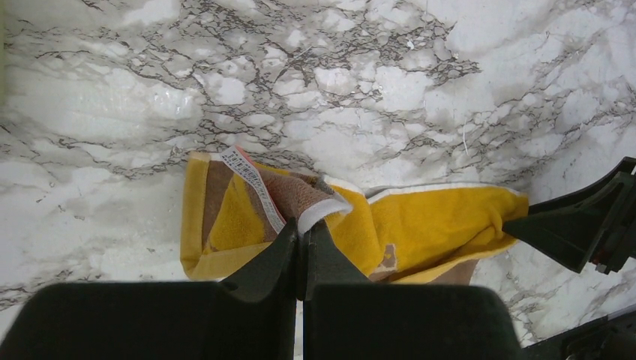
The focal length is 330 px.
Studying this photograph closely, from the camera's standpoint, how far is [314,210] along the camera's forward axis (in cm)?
13.5

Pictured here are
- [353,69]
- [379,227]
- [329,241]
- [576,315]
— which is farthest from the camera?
[576,315]

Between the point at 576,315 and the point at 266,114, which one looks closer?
the point at 266,114

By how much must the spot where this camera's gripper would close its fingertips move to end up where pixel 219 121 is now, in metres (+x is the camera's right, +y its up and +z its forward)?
(-0.073, 0.068, 0.107)

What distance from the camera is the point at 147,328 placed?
0.101ft

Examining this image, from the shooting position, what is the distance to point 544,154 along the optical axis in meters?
0.398

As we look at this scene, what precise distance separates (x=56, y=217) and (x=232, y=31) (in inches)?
7.34

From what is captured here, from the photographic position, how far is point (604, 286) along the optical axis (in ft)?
1.658

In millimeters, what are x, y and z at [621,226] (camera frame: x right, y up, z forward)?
(268, -37, 287)

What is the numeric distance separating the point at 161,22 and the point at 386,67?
187mm

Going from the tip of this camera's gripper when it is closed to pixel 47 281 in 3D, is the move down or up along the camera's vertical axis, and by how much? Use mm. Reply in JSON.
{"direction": "down", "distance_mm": 53}

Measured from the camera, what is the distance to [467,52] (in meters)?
0.328

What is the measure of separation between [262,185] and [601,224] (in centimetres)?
31.7

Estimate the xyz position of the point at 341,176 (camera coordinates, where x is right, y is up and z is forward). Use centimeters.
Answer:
(1.9, 0.7, 30.3)

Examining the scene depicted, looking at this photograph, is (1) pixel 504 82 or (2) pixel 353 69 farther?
(1) pixel 504 82

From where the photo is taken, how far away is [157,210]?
0.252 metres

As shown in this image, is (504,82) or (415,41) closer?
(415,41)

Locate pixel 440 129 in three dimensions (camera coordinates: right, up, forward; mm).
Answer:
(123, 56, 334)

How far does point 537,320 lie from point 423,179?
0.309 m

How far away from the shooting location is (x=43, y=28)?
20.7cm

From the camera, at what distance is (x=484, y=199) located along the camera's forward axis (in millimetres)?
361

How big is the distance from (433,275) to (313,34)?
256 mm

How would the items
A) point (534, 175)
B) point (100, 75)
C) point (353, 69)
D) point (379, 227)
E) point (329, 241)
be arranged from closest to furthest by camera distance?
point (329, 241) < point (100, 75) < point (353, 69) < point (379, 227) < point (534, 175)

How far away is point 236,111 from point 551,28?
36.4 cm

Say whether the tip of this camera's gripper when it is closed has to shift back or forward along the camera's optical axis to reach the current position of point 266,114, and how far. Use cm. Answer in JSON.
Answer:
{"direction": "forward", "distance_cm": 11.9}

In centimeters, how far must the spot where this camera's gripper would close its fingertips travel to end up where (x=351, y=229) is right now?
14.9

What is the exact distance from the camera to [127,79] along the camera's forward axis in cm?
22.8
